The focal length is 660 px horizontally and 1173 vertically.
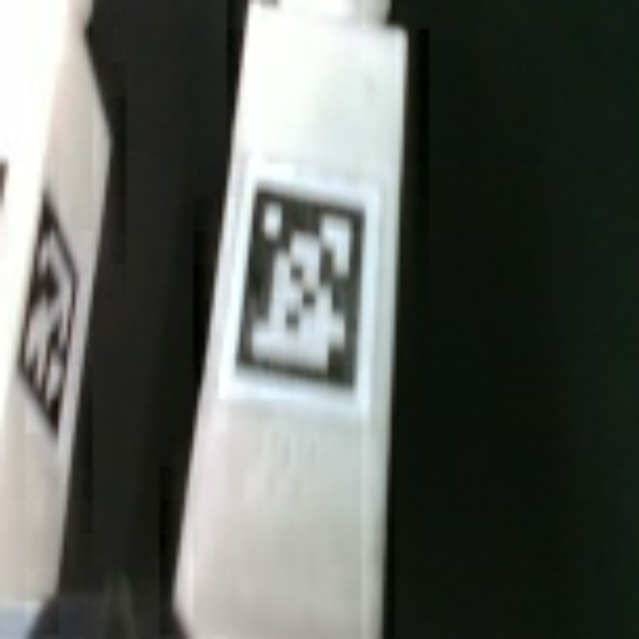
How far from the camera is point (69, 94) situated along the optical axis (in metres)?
0.132

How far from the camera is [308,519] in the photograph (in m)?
0.106

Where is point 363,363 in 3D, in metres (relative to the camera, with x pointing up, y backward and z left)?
(-0.004, -0.112, -0.007)

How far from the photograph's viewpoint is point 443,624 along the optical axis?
0.131 m

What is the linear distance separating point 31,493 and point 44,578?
0.011 meters

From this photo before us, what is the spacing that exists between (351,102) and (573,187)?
0.065 m

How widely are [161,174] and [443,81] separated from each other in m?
0.069

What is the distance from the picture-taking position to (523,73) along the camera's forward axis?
0.541 feet

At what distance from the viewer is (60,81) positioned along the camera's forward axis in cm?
12.8

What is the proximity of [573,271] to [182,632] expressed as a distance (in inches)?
3.80

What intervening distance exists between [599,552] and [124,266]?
0.351 ft

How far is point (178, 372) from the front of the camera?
14.3 centimetres

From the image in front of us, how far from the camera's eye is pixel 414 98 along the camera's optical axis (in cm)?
16.2

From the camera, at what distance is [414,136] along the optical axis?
0.522ft

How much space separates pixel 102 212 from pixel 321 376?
6.6cm

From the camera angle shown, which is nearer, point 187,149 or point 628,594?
point 628,594

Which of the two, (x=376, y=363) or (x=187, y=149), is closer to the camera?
(x=376, y=363)

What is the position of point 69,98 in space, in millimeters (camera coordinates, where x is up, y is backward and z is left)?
(24, -132, 48)

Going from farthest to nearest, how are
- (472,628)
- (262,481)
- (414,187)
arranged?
(414,187) → (472,628) → (262,481)

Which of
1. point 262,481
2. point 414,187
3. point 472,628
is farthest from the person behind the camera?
point 414,187

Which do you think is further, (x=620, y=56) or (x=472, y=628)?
(x=620, y=56)

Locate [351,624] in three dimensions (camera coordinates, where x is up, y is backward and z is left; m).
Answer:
(-0.027, -0.103, -0.005)

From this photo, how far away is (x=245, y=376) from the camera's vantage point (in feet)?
0.366
